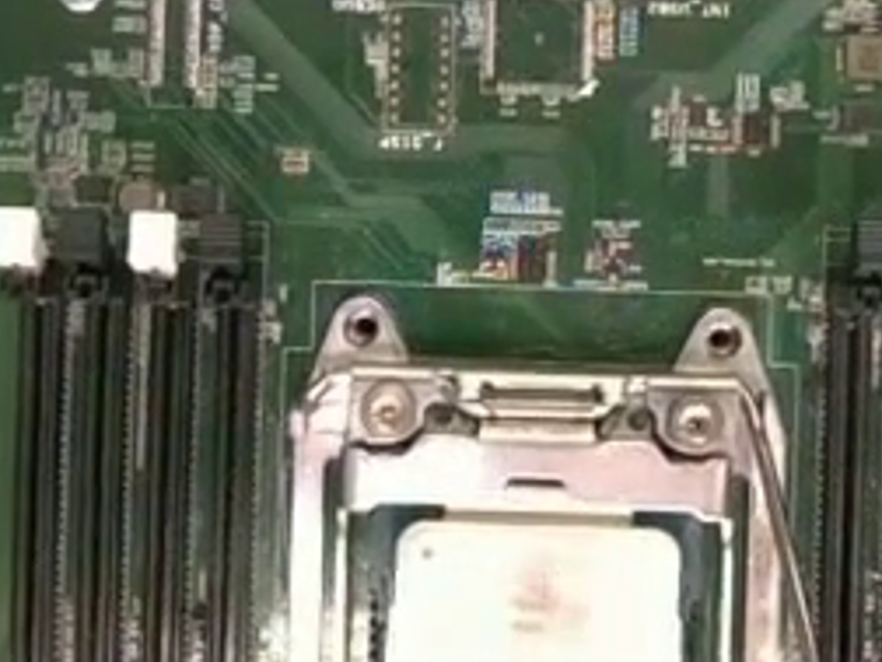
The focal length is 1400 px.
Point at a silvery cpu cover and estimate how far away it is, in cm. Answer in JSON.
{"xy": [533, 411], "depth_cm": 21.0}
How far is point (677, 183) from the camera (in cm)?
21.6
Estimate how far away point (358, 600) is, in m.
0.213
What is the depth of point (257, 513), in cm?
21.5
